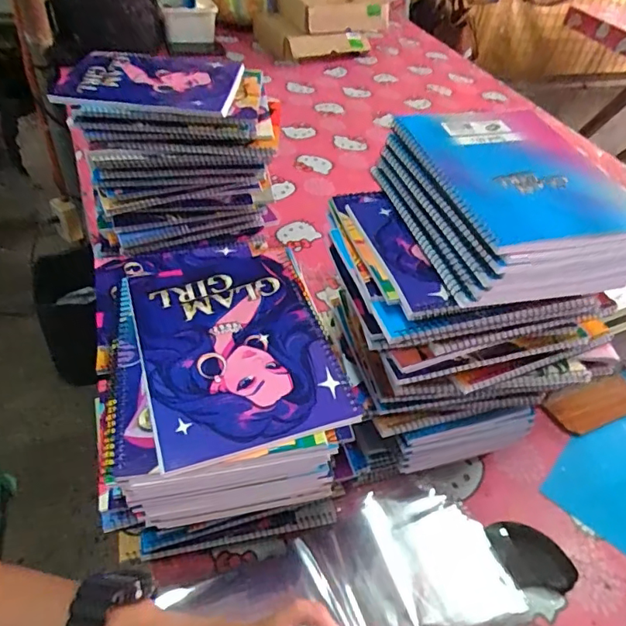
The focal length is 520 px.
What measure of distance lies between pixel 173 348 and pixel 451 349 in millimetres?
227

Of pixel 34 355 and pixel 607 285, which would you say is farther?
pixel 34 355

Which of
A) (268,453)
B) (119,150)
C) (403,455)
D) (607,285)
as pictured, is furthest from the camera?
(119,150)

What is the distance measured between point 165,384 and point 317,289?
0.466m

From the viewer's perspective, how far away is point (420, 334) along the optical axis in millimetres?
415

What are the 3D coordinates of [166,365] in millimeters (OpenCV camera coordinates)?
(-115, 41, 410)

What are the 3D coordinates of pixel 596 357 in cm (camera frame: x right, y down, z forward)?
(28.7, 4.5, 52.7)

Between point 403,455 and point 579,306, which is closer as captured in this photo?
point 579,306

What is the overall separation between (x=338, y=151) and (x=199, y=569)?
0.921 m

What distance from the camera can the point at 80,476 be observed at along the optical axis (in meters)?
1.574

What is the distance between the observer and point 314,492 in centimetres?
45.5

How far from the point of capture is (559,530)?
596mm

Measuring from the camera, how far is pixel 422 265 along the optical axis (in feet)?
1.426

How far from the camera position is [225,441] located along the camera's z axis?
36.7 cm

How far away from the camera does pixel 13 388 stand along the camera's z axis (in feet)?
5.558

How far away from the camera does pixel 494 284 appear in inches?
14.76

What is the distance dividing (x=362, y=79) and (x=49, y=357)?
1327 millimetres

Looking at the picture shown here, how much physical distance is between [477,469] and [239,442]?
0.381 meters

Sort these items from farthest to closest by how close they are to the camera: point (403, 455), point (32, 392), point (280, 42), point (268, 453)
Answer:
point (32, 392)
point (280, 42)
point (403, 455)
point (268, 453)

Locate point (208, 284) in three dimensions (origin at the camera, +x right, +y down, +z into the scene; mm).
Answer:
(-96, -26, 475)

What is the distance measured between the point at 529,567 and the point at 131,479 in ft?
1.374

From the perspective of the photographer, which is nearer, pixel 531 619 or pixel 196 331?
pixel 196 331

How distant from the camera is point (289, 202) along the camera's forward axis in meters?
1.015
